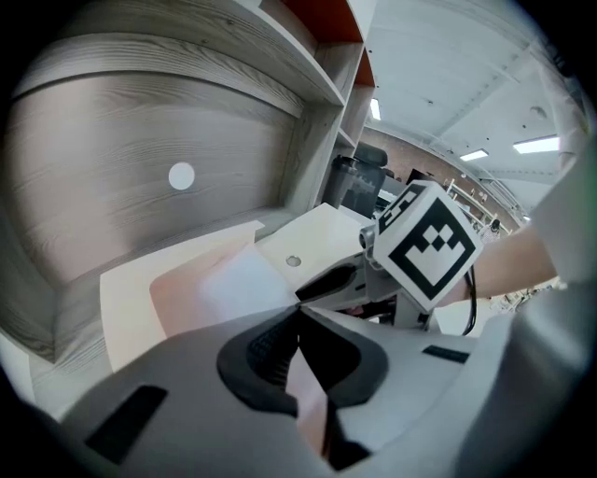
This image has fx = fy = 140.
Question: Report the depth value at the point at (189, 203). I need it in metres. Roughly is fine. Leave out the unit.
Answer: 0.24

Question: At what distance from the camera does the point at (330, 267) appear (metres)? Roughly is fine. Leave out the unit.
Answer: 0.18

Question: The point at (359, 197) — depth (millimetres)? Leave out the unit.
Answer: 1100

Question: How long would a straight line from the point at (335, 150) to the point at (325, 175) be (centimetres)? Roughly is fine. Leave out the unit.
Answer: 14

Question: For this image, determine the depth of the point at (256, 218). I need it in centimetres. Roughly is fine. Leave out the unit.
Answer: 37

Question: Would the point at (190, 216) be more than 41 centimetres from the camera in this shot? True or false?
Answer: False

